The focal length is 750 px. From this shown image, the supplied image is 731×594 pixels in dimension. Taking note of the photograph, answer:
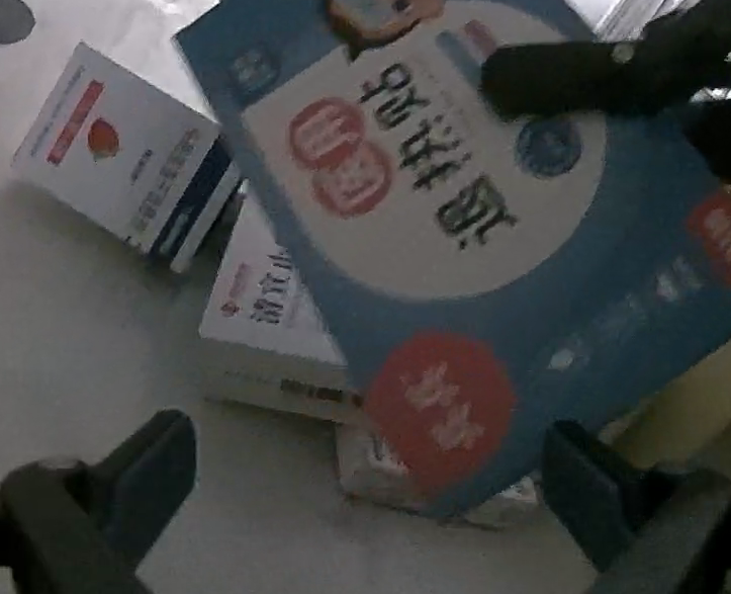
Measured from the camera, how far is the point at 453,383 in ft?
0.60

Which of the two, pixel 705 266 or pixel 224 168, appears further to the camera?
pixel 224 168

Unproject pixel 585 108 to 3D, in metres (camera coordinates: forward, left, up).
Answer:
(0.180, -0.056, 0.047)

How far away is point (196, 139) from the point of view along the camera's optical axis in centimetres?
27.9

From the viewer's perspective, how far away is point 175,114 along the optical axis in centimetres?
27.6

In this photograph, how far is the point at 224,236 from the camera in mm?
334

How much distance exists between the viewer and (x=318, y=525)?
0.821ft

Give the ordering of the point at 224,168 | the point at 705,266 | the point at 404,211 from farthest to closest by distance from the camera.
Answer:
the point at 224,168 → the point at 404,211 → the point at 705,266

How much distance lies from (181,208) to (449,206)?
0.13 meters

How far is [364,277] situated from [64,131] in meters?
0.15

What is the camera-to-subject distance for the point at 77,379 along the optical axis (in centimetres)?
23.9

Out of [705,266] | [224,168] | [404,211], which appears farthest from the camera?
[224,168]

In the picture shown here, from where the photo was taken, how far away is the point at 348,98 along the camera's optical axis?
0.669 ft

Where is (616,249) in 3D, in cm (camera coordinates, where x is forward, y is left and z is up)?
(17.5, -6.1, 1.1)

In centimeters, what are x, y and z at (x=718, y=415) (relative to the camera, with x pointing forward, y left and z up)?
(27.0, -13.7, -4.8)

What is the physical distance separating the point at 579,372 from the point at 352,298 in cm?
6.0

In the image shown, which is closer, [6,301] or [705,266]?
[705,266]

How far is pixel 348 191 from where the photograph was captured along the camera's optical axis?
199 mm

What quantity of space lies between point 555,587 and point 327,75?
0.715 feet

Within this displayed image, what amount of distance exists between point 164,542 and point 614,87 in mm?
178

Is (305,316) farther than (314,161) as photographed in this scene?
Yes

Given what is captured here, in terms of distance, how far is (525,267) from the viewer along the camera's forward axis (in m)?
0.18

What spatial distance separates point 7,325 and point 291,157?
0.12m
